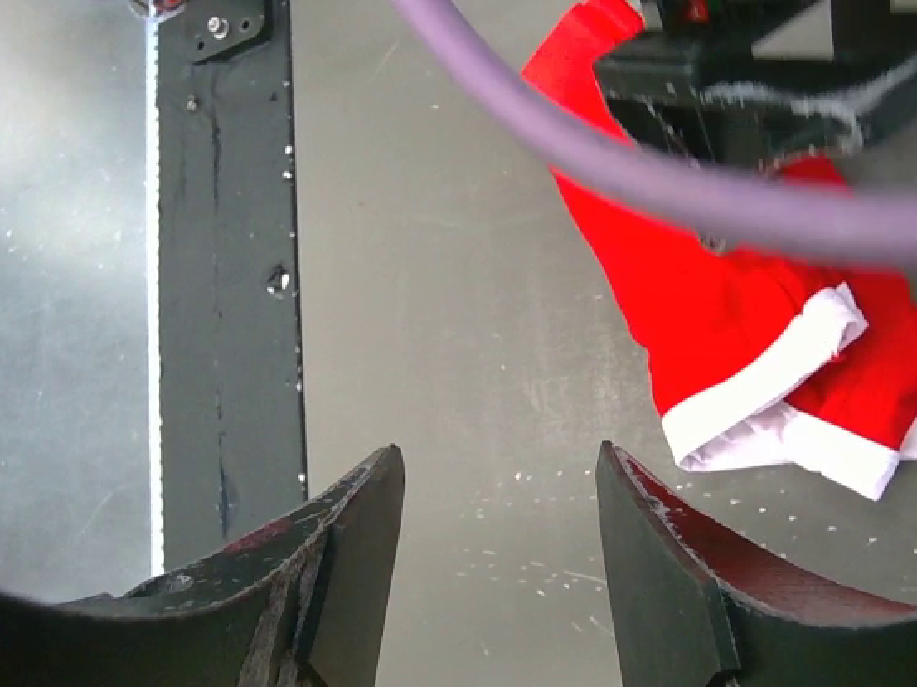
How far should the end effector advance along its axis to be level with the red cloth at (760, 370) (centimetres)? Answer: approximately 8.3 cm
